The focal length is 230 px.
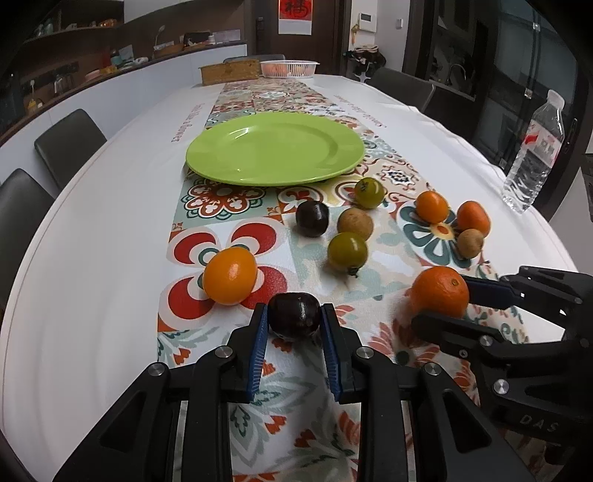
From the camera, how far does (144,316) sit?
0.129m

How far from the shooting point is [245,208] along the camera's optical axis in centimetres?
19.7

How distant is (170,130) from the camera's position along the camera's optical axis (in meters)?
0.356

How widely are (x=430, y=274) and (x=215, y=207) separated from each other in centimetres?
18.1

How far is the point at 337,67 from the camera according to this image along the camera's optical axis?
1.732m

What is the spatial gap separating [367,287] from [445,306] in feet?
0.185

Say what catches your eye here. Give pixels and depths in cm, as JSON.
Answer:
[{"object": "plate", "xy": [274, 148], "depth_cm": 26.5}, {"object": "plum", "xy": [294, 314], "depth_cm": 11.0}]

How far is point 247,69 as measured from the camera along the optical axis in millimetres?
723

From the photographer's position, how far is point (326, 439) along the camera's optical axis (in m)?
0.089

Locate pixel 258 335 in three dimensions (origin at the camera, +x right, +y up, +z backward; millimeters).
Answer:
(-15, -35, -91)

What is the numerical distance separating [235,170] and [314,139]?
0.125 m

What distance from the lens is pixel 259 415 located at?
3.81 inches

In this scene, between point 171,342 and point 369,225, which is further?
point 369,225

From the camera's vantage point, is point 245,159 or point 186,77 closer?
point 245,159

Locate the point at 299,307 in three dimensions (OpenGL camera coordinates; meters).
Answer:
(0.003, -0.028, -0.112)

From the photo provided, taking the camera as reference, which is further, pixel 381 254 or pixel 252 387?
pixel 381 254

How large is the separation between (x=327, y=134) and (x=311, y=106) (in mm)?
204

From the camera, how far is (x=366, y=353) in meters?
0.076
